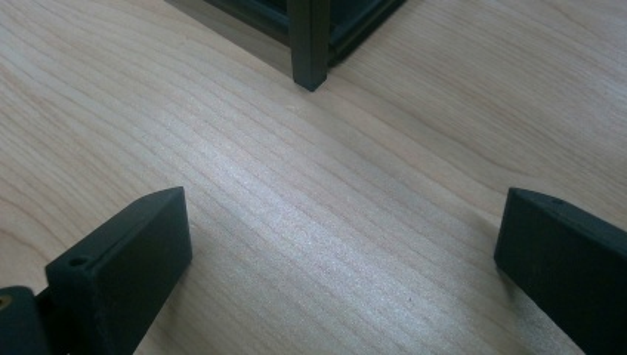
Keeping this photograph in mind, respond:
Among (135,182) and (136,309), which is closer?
(136,309)

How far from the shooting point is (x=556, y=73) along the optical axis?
0.465ft

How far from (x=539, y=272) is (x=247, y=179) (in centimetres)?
9.1

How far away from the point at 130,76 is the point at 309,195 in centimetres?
10.0

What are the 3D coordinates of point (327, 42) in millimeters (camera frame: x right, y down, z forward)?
(6, -51, 122)

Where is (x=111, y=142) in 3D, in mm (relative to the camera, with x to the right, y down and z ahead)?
(-80, -14, 128)

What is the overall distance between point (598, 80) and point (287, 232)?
0.15 metres

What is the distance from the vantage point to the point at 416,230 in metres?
0.11

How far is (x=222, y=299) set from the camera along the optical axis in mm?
100

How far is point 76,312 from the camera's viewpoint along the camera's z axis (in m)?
0.06

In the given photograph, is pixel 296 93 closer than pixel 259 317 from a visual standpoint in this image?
No

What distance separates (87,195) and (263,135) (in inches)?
2.69

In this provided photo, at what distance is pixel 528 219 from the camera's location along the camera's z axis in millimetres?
76

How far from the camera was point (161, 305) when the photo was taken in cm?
7.5

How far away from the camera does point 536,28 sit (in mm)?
154

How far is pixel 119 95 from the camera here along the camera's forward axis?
0.14 metres

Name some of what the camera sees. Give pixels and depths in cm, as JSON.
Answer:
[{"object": "rack", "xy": [309, 45], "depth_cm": 11.6}]

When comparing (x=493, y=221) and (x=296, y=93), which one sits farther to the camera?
(x=296, y=93)
